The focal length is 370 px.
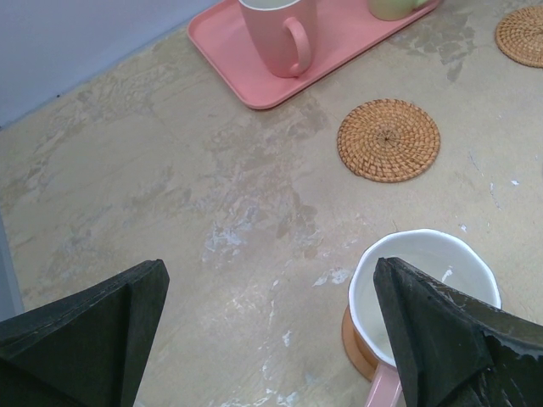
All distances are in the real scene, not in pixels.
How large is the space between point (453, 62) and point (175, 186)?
35.6cm

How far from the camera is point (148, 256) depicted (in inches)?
15.31

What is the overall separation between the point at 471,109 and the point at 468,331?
379 mm

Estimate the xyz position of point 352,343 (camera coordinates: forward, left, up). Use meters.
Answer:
(0.304, -0.069, -0.119)

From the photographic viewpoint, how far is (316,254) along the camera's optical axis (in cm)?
34.9

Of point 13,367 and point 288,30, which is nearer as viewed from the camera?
point 13,367

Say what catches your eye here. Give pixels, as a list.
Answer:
- tan coaster (355,340)

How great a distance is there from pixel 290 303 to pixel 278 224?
8.2cm

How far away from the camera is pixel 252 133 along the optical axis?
1.418 feet

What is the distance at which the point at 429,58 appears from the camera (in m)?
0.43

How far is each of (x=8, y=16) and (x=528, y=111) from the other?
626mm

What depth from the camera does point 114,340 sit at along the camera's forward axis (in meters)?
0.11

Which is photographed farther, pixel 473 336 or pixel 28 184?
pixel 28 184

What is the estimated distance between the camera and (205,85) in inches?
19.12

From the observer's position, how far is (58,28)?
51.1 cm

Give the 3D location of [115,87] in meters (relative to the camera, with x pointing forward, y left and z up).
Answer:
(0.522, 0.217, 0.162)

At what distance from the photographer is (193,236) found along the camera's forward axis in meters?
0.39

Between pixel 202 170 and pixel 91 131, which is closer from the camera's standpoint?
pixel 202 170
